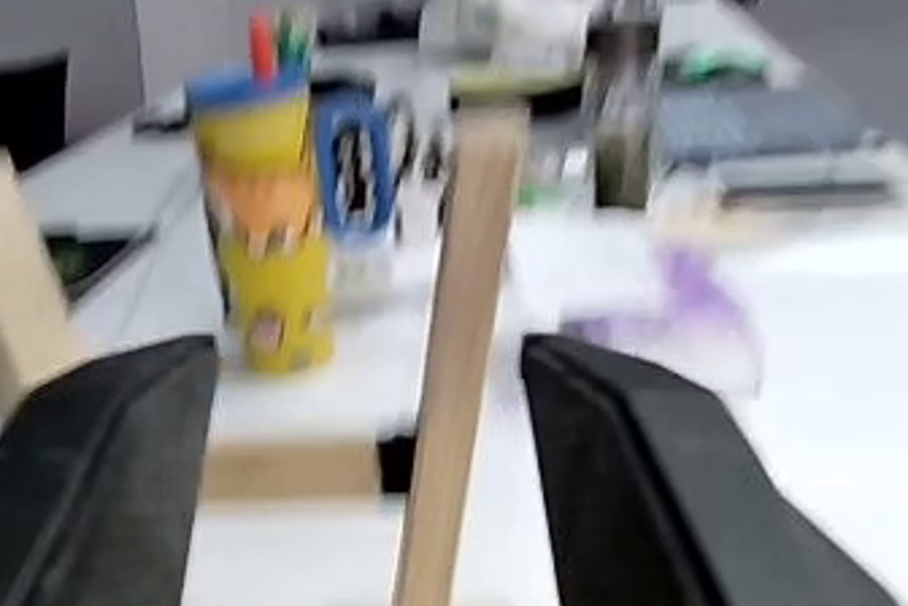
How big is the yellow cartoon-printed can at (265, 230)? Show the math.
Physical size ≈ 20.5 cm
Opposite edges: (245, 72), (283, 370)
Apparent size = √((283 - 245)² + (370 - 72)²) = 300 px
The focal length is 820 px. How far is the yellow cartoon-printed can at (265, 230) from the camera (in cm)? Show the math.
Distance from the camera = focal length × physical size / apparent size = 820 × 20.5 / 300 = 56.0 cm
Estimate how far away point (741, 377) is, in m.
0.489
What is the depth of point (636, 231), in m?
0.542
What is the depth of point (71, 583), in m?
0.060
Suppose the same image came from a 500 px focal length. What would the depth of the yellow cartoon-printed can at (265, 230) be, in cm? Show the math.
Distance from the camera = focal length × physical size / apparent size = 500 × 20.5 / 300 = 34.2 cm
